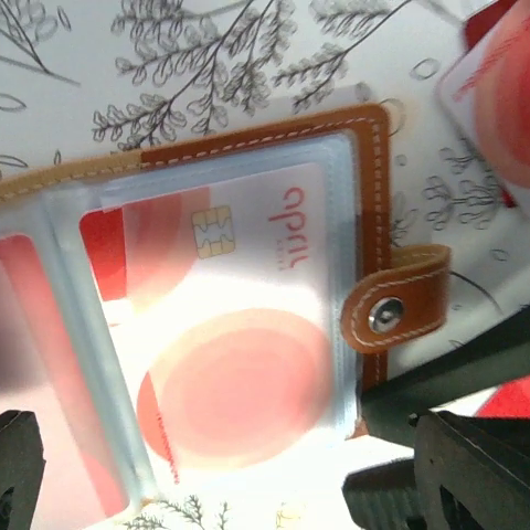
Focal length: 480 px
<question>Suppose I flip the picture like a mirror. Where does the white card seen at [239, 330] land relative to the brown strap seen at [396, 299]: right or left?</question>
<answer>Right</answer>
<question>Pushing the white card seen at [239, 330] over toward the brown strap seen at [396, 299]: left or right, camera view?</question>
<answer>Right</answer>
